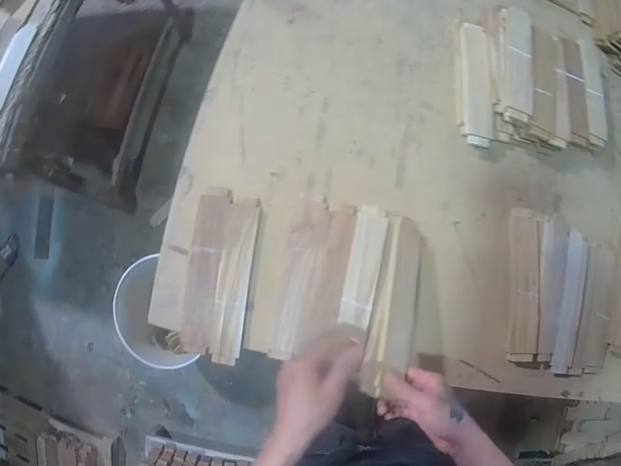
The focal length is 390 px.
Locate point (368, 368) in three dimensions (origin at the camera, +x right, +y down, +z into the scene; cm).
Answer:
(6.7, 15.9, 43.0)

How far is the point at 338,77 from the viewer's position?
22.51 inches

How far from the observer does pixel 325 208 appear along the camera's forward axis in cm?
54.5

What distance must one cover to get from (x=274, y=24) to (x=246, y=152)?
24.4 centimetres

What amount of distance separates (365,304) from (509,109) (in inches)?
14.45

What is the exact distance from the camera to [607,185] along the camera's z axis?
54.5cm

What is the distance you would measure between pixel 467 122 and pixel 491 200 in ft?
0.418

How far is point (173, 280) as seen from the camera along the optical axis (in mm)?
530

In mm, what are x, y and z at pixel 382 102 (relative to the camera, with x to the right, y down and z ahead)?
(108, -204, 566)

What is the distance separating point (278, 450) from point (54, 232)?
143.0 centimetres

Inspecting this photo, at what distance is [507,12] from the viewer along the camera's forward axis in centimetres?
54.2

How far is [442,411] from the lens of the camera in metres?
0.384

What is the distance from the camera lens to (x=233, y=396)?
125.9 centimetres

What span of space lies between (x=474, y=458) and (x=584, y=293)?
0.362 meters

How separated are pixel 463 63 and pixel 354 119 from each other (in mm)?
217

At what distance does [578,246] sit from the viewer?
535 millimetres

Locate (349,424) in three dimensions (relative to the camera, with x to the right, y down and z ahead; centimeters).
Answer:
(6.6, 33.8, 62.0)

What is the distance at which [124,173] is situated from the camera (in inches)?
50.00
